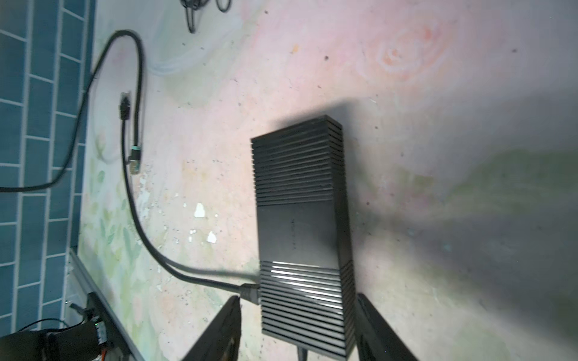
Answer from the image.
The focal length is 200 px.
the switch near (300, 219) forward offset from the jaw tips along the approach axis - 2.0 in.
